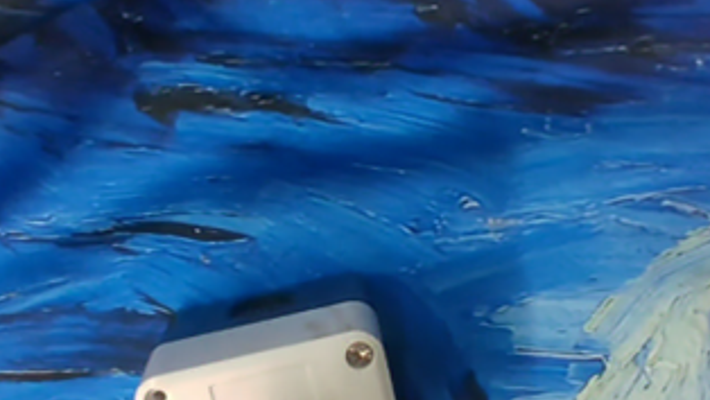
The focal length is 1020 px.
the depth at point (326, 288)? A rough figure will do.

14 inches

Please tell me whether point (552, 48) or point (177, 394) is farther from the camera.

Point (552, 48)

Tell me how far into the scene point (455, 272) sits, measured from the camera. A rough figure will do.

14 inches

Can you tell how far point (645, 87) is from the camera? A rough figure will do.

13 inches

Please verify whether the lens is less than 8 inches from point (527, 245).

No

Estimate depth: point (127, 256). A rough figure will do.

13 inches

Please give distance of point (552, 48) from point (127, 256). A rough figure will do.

6 inches

